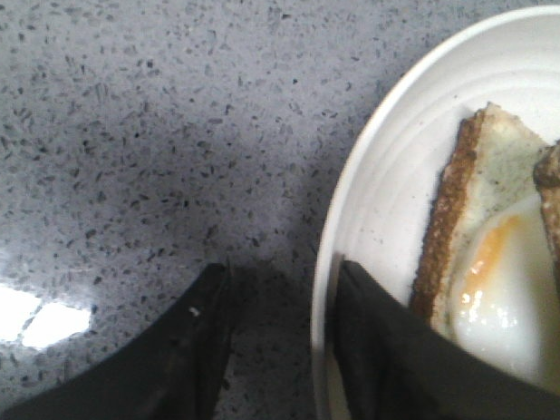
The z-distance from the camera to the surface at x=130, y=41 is 127 mm.
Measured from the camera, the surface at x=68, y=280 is 117 mm away.
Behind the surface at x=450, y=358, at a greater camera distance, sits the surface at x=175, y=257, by 51 mm.
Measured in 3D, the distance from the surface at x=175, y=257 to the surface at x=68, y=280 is 27 mm.
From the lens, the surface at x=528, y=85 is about 157 mm away.
